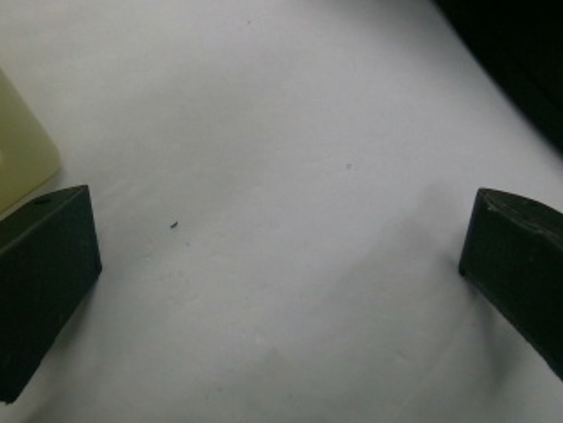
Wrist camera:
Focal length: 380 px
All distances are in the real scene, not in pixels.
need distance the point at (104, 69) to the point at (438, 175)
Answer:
0.106 m.
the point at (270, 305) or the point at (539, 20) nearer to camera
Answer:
The point at (270, 305).
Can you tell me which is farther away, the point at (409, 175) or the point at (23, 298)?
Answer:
The point at (409, 175).
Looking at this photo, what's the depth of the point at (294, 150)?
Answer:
0.110 m.
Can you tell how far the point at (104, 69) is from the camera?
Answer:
0.116 m.
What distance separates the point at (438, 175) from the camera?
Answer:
0.111 m.
